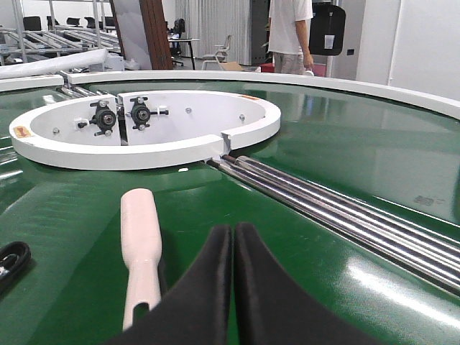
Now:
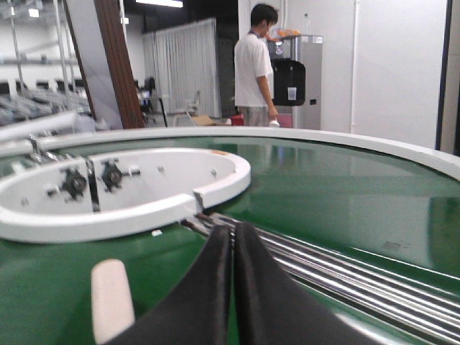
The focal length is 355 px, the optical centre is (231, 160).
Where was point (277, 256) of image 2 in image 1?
[302, 201]
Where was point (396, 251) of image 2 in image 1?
[428, 206]
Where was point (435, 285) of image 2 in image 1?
out of view
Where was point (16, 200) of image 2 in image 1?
[48, 128]
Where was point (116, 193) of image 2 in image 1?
[144, 130]
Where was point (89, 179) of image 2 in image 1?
[118, 114]
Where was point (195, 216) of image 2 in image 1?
[221, 157]
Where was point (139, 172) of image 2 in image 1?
[167, 112]
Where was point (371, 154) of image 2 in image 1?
[409, 108]
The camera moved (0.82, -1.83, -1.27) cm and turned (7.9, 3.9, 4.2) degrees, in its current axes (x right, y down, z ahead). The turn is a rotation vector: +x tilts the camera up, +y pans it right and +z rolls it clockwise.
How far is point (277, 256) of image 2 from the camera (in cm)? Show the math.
Match in image 1: (302, 201)
Lens distortion: small
Corrected for the turn = (302, 201) rotated by (-7.9, -3.9, -4.2) degrees = (283, 246)
Parallax in y = 246 - 256 = -10 px
Pixels from centre = 246 - 160 = 86 px
Depth = (focal length · move down - pixels from centre · move ahead) / parallax = (355 · (-1.83) - 86 · (-1.27)) / (-10) = (-649.65 - (-109.22)) / (-10) = -540.43 / (-10) = 54.0 cm
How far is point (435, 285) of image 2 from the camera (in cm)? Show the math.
Match in image 1: out of view, so can't triangulate
Depth by eye ≈ 45.6 cm
